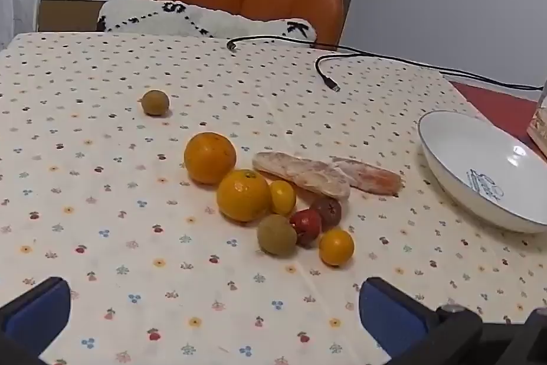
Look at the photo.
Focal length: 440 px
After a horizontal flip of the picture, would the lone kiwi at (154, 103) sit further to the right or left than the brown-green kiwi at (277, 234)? right
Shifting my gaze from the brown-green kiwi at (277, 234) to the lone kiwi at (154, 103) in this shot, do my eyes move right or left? left
